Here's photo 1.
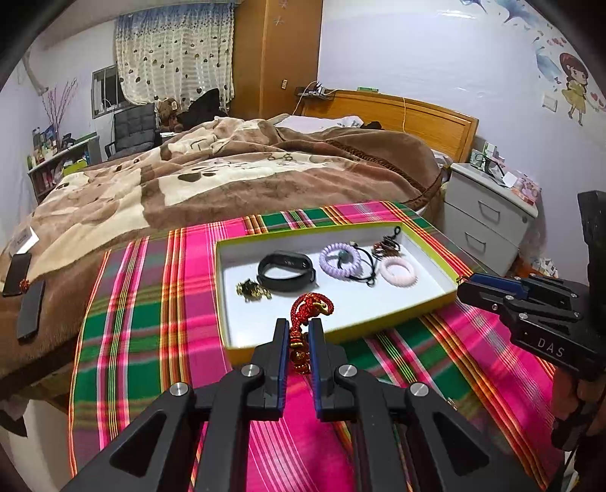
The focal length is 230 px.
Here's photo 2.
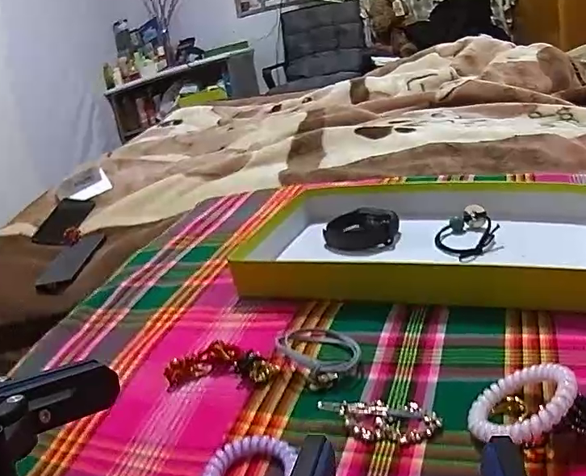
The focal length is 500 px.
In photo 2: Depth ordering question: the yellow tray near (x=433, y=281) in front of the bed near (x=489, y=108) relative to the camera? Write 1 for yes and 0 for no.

1

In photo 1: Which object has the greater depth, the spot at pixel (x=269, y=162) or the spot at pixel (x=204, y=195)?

spot at pixel (x=269, y=162)

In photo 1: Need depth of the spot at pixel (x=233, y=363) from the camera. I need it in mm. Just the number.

179

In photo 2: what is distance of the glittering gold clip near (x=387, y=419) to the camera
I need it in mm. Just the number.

235

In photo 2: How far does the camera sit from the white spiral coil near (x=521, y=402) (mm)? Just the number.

212

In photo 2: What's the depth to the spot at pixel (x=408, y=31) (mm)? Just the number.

2390

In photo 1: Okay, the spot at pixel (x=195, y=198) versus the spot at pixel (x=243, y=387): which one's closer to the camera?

spot at pixel (x=243, y=387)

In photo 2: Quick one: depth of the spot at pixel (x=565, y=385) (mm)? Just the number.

186

